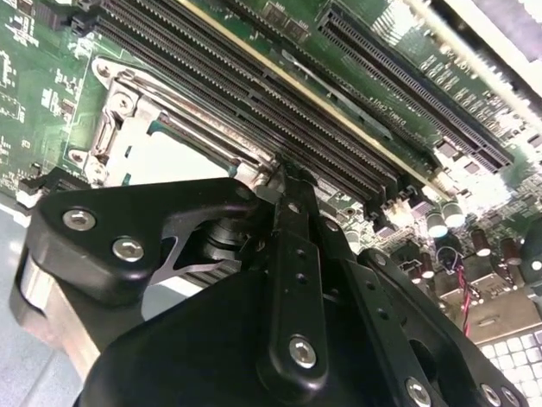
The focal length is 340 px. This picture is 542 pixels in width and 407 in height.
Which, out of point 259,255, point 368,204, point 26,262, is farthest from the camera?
point 368,204

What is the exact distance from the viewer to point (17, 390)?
16.1 centimetres

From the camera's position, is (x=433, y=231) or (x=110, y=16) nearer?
(x=110, y=16)

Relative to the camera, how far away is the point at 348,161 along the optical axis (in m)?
0.14

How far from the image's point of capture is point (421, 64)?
0.12 m

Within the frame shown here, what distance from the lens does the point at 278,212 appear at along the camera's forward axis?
114 millimetres

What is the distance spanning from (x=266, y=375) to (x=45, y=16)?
4.86 inches

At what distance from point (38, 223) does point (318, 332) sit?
0.06 metres

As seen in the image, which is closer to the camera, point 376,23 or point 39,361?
point 376,23

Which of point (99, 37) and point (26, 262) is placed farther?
point (99, 37)

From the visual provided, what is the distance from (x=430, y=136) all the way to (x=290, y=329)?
0.345 feet

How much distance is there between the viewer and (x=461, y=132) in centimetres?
12.3

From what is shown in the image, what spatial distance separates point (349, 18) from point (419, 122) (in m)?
0.05

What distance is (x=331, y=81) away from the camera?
4.93 inches

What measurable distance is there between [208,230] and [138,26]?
77mm

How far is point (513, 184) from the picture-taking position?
0.476 ft

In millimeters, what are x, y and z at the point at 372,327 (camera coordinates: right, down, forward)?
(22, 27, 76)

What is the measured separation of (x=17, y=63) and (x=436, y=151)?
178 mm

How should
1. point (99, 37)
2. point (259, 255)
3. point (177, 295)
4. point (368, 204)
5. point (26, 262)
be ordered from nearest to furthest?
point (26, 262) → point (259, 255) → point (99, 37) → point (368, 204) → point (177, 295)

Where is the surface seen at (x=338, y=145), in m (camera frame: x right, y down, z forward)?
(0.028, -0.024, 0.142)

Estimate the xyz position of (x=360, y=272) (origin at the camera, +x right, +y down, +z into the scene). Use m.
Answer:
(0.025, 0.019, 0.094)

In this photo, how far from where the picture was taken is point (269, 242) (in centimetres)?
9.9

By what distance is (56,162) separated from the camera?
0.18m
